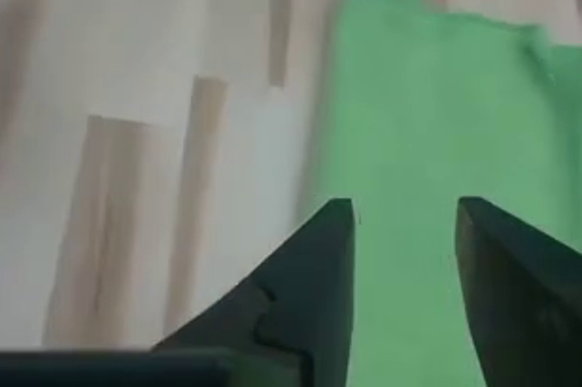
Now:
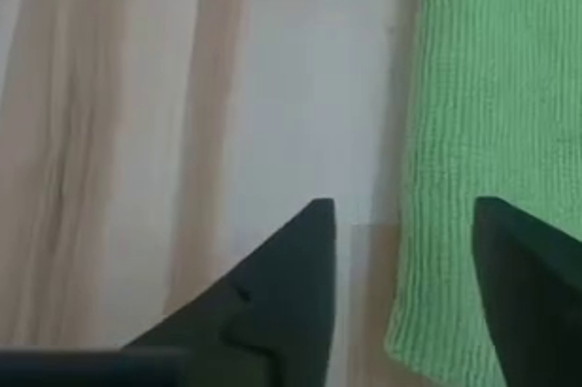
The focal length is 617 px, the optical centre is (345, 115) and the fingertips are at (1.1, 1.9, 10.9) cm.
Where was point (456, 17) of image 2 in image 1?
[341, 176]
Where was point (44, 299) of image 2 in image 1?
[91, 340]
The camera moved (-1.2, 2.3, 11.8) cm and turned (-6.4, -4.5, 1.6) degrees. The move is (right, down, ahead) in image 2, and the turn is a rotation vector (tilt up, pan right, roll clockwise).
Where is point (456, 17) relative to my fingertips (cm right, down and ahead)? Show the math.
Match in image 1: (341, 176)
Lens distortion: small
With the camera's turn undone = (341, 176) rotated by (6.4, 4.5, -1.6) degrees = (390, 106)
Shift in y = 106 - 17 = 89 px
Pixels from centre = 106 - 115 = -9 px
Depth = (focal length * move down - pixels from centre * move ahead) / shift = (617 * 2.3 - (-9) * 11.8) / 89 = (1419.1 - (-106.2)) / 89 = 1525.3 / 89 = 17.1 cm
Right of the camera = (x - centre x) * depth / focal length = (456 - 345) * 17.1 / 617 = 3.1 cm
Down from the camera = (y - centre y) * depth / focal length = (17 - 115) * 17.1 / 617 = -2.7 cm
Offset = (right, down, depth) - fingertips = (3.1, -2.7, 17.1) - (1.1, 1.9, 10.9) = (2.0, -4.6, 6.2) cm
Between the fingers? no
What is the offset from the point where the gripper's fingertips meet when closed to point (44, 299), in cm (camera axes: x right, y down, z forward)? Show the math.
Match in image 1: (91, 340)
Lens distortion: small
With the camera's turn undone = (91, 340) rotated by (6.4, 4.5, -1.6) degrees = (158, 266)
Shift in x = 158 - 44 = 114 px
Pixels from centre = 158 - 345 = -187 px
Depth = (focal length * move right - pixels from centre * move ahead) / shift = (617 * (-1.2) - (-187) * 11.8) / 114 = (-740.4 - (-2206.6)) / 114 = 1466.2 / 114 = 12.9 cm
Right of the camera = (x - centre x) * depth / focal length = (44 - 345) * 12.9 / 617 = -6.3 cm
Down from the camera = (y - centre y) * depth / focal length = (299 - 115) * 12.9 / 617 = 3.8 cm
Offset = (right, down, depth) - fingertips = (-6.3, 3.8, 12.9) - (1.1, 1.9, 10.9) = (-7.4, 1.9, 2.0) cm
Between the fingers? no
